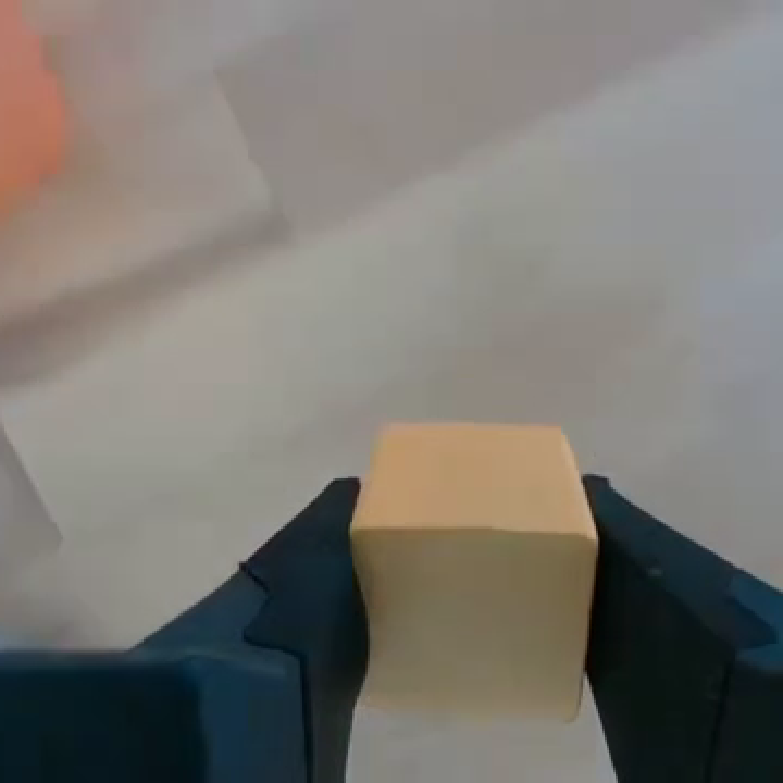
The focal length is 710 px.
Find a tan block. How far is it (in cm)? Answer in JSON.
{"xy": [473, 553], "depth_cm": 8.1}
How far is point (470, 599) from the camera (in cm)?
8.3
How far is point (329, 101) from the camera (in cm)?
18.5
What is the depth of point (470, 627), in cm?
8.4
